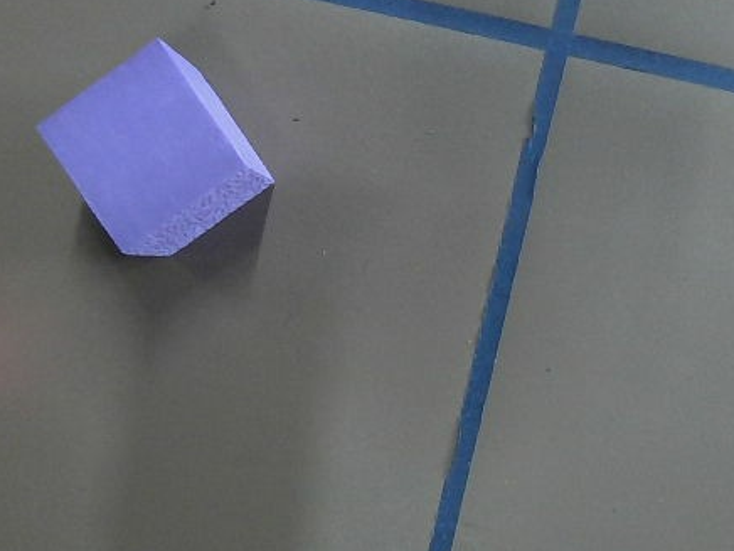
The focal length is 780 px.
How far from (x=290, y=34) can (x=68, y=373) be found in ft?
0.614

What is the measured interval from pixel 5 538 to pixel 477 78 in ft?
1.007

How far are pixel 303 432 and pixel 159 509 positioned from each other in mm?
77

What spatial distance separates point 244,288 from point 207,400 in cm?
5.5

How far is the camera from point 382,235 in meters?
0.357

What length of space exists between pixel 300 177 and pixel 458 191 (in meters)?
0.073

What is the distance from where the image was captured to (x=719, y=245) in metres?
0.347

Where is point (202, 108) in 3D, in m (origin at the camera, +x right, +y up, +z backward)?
(-0.062, 0.063, -0.301)

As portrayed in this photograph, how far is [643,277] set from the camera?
35.0 cm

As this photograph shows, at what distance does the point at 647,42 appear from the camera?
349 mm

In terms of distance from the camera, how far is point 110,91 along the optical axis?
30.4 centimetres

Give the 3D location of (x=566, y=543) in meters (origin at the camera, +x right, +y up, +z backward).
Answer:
(0.092, -0.124, -0.354)

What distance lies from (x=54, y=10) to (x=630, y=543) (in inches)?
14.19

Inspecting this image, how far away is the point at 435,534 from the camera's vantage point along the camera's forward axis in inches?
14.07

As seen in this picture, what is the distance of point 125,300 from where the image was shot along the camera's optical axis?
0.365 m

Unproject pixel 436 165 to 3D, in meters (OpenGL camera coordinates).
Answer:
(0.032, 0.050, -0.355)

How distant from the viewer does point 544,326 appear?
353 mm

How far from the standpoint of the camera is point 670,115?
34.8cm
